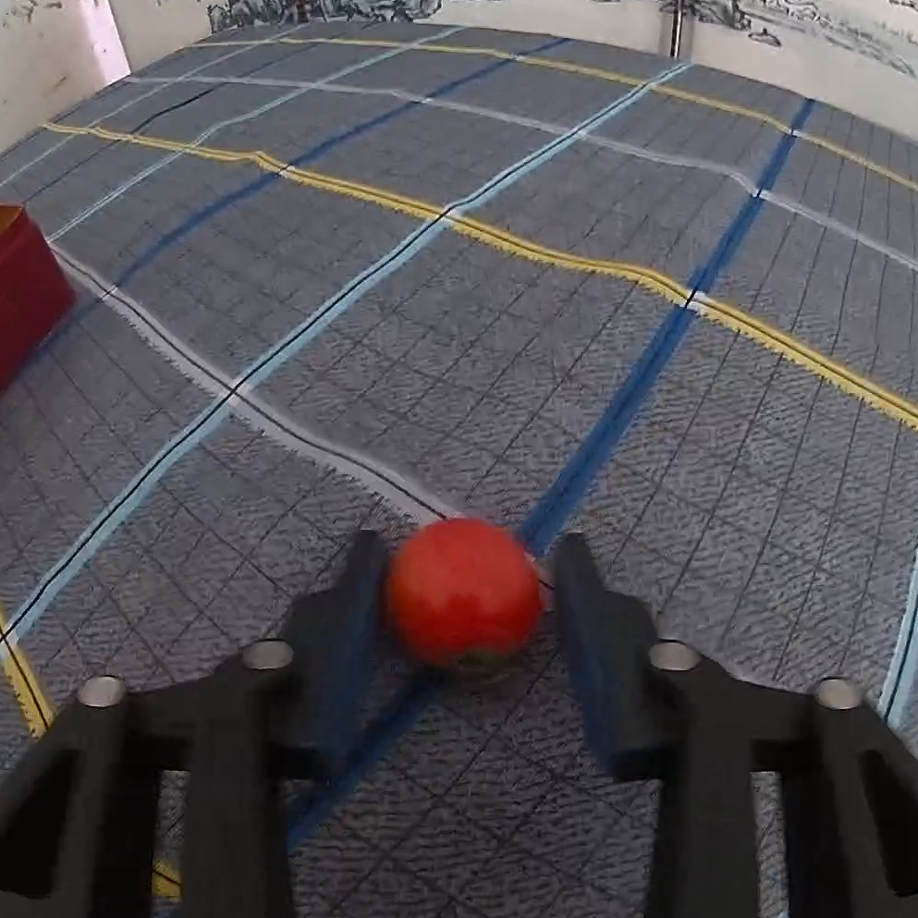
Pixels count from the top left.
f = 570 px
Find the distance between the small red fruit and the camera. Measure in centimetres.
9.9 centimeters
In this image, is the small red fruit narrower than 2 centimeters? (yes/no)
No
